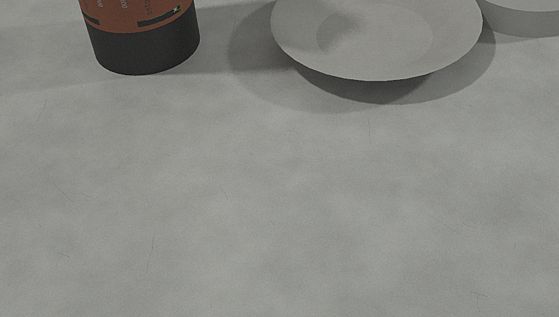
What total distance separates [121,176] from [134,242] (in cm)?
6.1

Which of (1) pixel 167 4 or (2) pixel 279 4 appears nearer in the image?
(1) pixel 167 4

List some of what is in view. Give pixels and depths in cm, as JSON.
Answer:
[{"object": "plate", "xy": [376, 35], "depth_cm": 55.9}]

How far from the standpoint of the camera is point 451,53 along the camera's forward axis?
514 millimetres

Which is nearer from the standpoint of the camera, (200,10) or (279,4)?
(279,4)

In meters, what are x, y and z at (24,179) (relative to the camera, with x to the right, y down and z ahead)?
(-0.173, 0.015, 0.473)

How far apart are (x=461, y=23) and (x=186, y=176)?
0.816 ft

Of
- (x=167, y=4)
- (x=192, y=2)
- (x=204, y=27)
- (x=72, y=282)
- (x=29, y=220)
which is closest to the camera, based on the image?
(x=72, y=282)

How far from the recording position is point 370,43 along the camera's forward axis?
0.552 metres

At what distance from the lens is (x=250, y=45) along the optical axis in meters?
0.567

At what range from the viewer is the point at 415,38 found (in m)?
0.553

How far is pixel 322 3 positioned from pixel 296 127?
14.7 centimetres

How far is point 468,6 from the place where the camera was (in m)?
0.552

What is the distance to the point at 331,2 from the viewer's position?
59.1 centimetres

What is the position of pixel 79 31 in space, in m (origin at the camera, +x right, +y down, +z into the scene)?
(-0.173, -0.109, 0.599)

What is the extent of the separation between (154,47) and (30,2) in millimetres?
179

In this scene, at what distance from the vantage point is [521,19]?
1.775ft

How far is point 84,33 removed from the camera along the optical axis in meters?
0.597
